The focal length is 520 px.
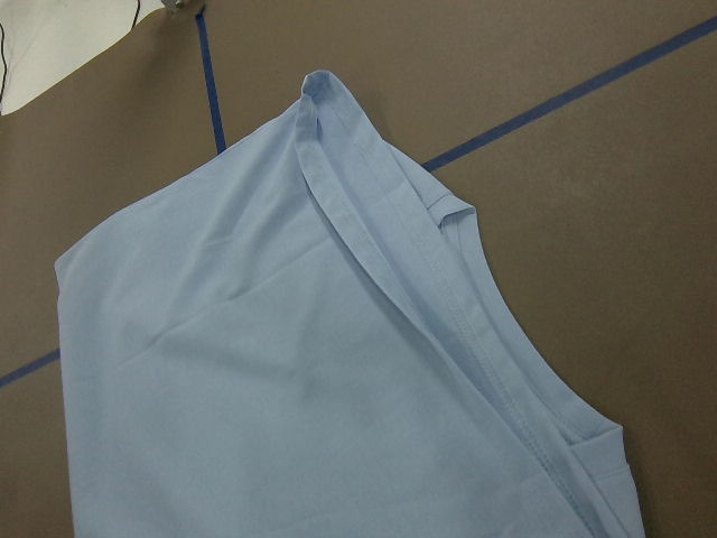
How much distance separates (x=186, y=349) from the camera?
1.357 feet

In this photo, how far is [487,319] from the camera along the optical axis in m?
0.324

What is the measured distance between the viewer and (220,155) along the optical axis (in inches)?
19.31

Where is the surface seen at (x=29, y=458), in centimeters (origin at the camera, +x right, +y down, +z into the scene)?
(-28.0, 16.2, 43.7)

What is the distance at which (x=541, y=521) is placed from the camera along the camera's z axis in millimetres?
270

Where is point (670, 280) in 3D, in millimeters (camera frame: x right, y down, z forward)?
(174, 8, 291)

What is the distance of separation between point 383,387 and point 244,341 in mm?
121

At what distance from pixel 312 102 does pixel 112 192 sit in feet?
0.787

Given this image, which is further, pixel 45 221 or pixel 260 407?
pixel 45 221

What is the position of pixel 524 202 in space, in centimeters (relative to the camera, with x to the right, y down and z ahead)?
(11.0, -4.3, 34.5)

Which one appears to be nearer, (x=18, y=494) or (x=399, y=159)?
(x=399, y=159)

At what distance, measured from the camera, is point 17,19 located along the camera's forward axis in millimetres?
1103

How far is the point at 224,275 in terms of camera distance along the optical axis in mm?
428

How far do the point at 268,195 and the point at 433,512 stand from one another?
0.278 m

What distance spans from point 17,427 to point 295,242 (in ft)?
0.996

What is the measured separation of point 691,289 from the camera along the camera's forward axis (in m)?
0.284

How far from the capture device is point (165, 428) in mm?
392

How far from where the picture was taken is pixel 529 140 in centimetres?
36.2

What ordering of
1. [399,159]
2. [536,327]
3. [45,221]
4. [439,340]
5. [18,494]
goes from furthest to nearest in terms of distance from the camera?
[45,221] → [18,494] → [399,159] → [439,340] → [536,327]

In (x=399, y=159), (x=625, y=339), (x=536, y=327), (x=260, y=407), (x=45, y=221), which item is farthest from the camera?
(x=45, y=221)

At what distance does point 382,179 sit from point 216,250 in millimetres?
157

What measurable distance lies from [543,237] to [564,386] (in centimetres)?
9.5
